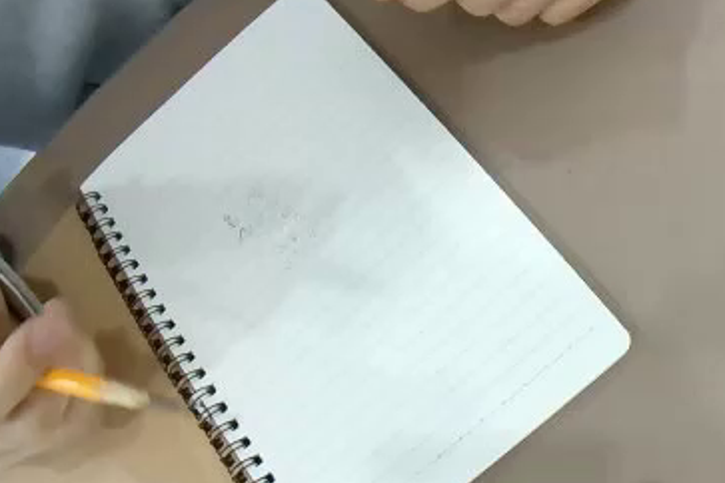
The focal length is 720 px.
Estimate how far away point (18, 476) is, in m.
0.288
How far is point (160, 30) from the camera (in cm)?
30.8
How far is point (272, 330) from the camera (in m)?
0.267
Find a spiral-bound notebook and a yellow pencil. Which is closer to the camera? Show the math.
Spiral-bound notebook: at (362, 322), depth ≈ 26.1 cm
Yellow pencil: at (70, 382), depth ≈ 22.9 cm
Compare the depths: 22.9 < 26.1
Closer: yellow pencil
